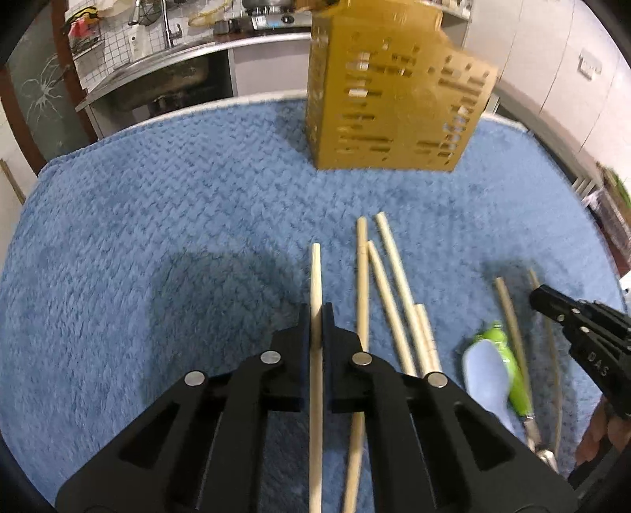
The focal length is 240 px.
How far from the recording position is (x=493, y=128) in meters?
0.311

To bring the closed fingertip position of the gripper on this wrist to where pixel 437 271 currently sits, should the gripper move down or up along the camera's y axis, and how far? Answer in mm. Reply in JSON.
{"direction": "up", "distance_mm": 21}

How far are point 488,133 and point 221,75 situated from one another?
37.32 inches

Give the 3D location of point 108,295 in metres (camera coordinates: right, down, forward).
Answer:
(-0.153, 0.032, 0.130)

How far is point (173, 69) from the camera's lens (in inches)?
23.85

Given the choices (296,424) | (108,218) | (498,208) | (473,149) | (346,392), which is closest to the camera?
(346,392)

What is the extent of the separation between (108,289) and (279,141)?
20.3 centimetres

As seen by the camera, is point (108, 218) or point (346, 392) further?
point (108, 218)

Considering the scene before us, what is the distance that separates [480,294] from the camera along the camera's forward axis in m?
0.150

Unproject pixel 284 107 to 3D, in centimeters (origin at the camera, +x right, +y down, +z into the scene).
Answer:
(-3.9, -18.0, 26.4)

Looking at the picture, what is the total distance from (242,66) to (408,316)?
3.336ft

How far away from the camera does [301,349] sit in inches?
3.38

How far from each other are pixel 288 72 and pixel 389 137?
0.963 metres

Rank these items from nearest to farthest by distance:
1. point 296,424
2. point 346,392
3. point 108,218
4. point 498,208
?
point 346,392 → point 296,424 → point 108,218 → point 498,208

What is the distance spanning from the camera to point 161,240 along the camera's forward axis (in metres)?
0.158

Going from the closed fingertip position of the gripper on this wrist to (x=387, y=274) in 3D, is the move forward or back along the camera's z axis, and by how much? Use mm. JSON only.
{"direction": "forward", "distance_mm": 24}

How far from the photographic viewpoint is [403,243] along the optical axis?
0.555 feet

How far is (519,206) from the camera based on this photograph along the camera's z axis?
8.32 inches

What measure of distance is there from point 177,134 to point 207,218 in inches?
6.03

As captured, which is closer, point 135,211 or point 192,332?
point 192,332

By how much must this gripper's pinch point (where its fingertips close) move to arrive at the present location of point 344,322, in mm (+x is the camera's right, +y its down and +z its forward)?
(17, 7, 7)

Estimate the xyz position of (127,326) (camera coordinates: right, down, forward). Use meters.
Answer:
(-0.126, 0.050, 0.122)

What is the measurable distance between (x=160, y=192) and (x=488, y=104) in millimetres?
1148

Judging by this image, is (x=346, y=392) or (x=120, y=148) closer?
(x=346, y=392)

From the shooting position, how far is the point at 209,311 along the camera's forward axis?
13.5 cm

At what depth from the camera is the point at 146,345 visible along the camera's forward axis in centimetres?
11.8

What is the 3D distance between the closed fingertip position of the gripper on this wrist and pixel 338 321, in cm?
1.6
